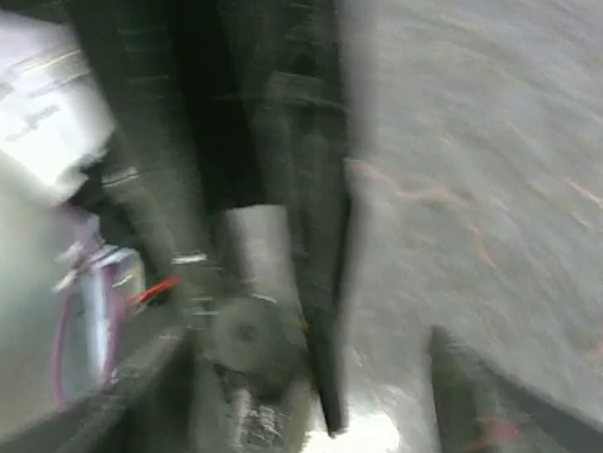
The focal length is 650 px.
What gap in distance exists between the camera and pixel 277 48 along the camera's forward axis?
14.2 centimetres

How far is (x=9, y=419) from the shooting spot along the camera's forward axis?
1.693 ft

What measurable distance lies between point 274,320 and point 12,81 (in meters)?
0.322

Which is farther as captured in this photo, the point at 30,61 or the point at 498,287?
the point at 498,287

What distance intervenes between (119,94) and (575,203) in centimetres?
42.3

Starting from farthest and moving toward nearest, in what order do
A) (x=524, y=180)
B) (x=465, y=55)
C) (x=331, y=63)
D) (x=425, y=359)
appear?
(x=465, y=55), (x=524, y=180), (x=425, y=359), (x=331, y=63)

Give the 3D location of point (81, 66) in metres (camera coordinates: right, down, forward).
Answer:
(-0.047, -0.034, 0.141)

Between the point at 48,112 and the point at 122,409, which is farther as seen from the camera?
the point at 48,112

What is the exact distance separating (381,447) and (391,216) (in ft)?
0.598

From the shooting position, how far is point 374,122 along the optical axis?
573 millimetres

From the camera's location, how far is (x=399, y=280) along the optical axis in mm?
490

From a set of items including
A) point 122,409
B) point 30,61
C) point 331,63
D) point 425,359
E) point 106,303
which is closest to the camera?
point 122,409

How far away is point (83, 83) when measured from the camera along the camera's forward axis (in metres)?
0.143

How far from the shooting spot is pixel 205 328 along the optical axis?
6.12 inches

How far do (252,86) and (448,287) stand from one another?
1.187 ft

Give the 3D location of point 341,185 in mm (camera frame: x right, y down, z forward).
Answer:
(10, -10, 157)

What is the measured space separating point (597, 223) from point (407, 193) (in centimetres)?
14.6

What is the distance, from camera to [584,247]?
46.5 cm

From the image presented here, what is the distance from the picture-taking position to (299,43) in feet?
0.465

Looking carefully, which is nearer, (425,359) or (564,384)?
(564,384)

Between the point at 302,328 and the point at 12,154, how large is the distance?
12.51 inches

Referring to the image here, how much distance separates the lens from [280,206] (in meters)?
0.153

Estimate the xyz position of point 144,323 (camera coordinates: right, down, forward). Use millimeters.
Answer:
(-128, 80, 526)
